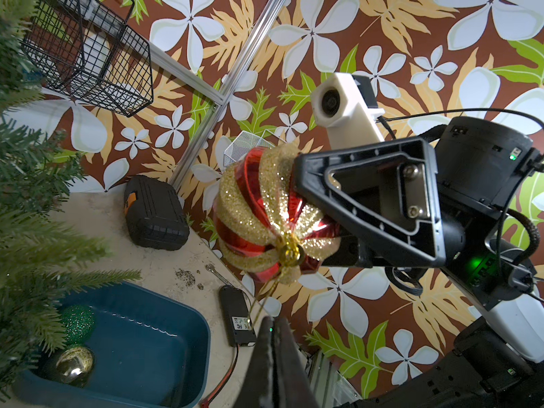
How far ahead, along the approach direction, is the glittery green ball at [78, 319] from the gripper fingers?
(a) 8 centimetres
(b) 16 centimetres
(b)
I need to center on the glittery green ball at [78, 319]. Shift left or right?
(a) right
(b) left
(b)
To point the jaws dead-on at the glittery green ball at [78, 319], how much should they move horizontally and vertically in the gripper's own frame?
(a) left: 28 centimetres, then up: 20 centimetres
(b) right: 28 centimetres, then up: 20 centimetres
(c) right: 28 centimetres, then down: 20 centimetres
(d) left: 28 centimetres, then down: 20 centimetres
(d)
